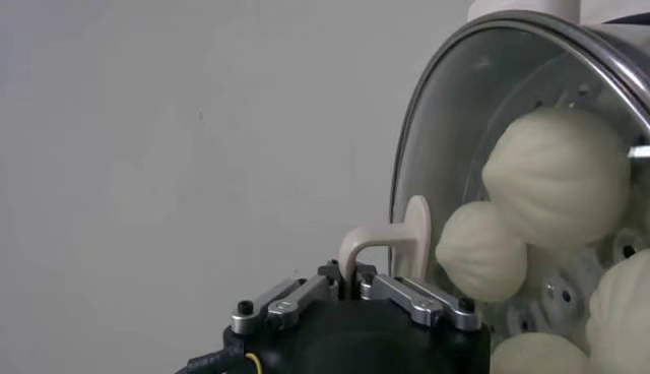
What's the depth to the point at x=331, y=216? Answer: 0.489 metres
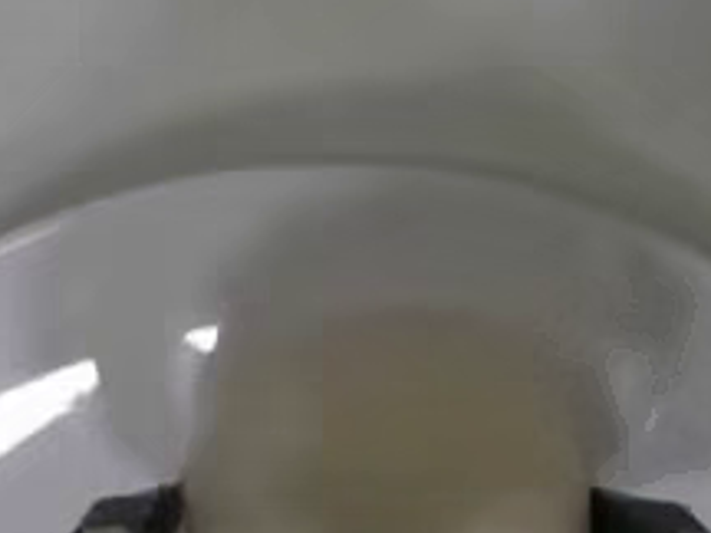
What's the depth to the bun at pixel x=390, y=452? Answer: 0.212 metres
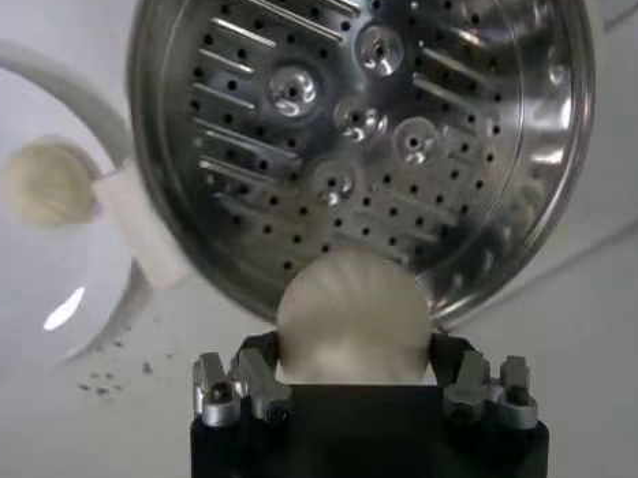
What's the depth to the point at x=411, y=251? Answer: 0.372 metres
